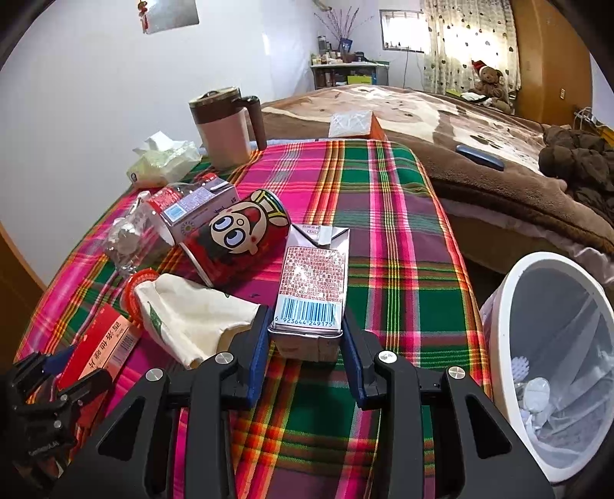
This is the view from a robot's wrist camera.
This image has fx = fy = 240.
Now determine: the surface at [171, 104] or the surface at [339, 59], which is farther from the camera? surface at [339, 59]
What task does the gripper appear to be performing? Clearing rubbish from a table
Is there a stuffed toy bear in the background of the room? Yes, a stuffed bear sits near the curtain.
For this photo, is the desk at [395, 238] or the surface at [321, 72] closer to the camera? desk at [395, 238]
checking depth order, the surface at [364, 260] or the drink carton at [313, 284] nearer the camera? drink carton at [313, 284]
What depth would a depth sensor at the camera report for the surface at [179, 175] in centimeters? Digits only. 37.0
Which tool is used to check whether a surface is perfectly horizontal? A spirit level
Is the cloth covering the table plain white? No, the cloth has a multicoloured plaid pattern.
